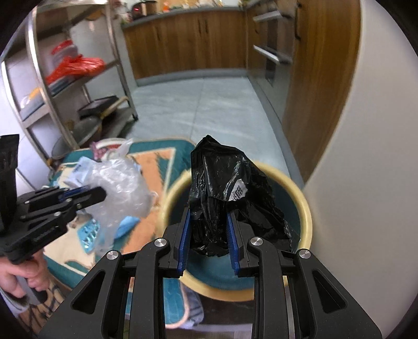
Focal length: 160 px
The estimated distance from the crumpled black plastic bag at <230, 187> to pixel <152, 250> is 0.067 m.
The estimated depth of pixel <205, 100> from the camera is 1.087 m.
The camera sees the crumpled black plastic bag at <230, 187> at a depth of 0.113 m.
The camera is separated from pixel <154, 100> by 1.197 m.
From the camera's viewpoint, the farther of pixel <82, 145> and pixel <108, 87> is pixel <108, 87>.
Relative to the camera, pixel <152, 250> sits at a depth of 0.069 m.
